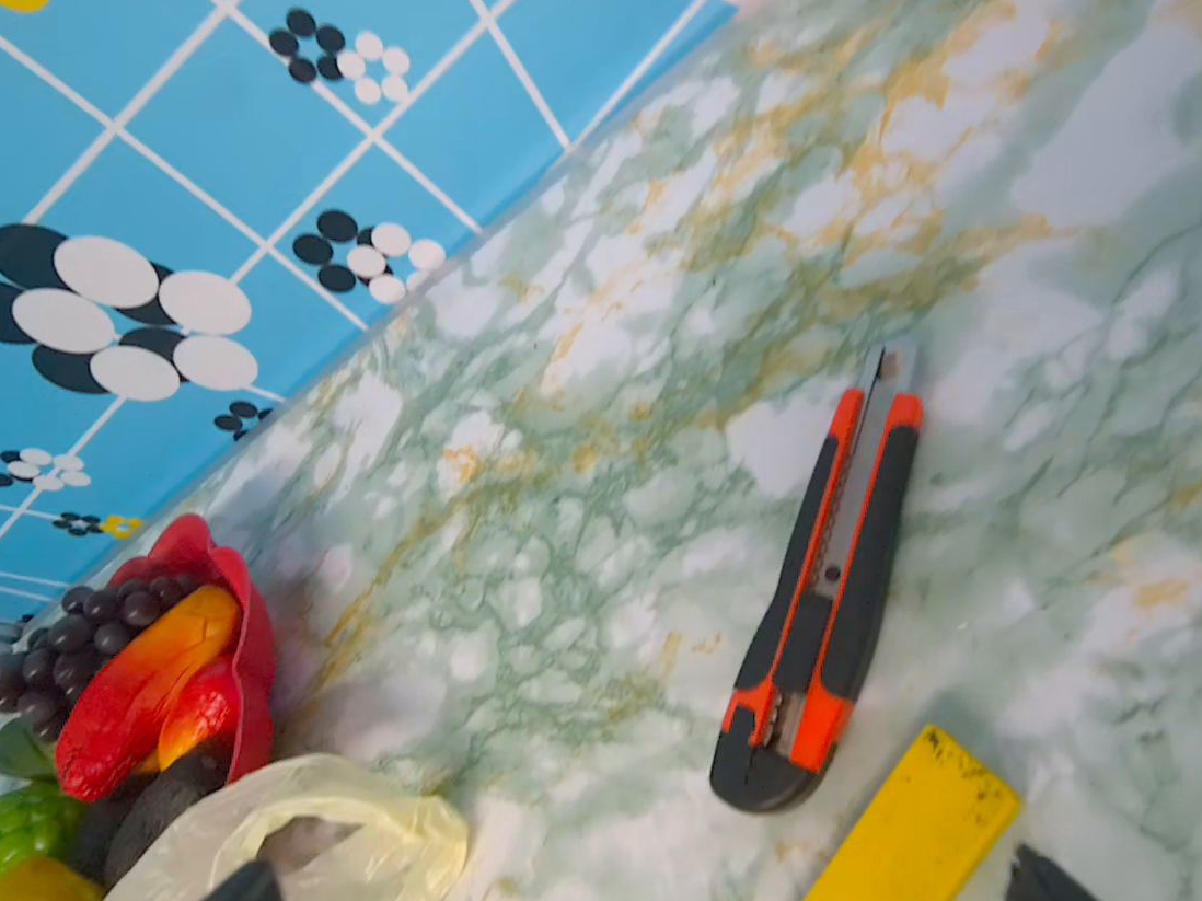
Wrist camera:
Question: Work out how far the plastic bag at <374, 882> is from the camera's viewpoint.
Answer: Approx. 33.2 centimeters

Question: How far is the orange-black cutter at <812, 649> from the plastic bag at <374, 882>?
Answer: Approx. 23.3 centimeters

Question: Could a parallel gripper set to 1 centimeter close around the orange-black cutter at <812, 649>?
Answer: No

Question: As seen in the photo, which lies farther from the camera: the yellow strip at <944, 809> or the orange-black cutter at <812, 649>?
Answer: The orange-black cutter

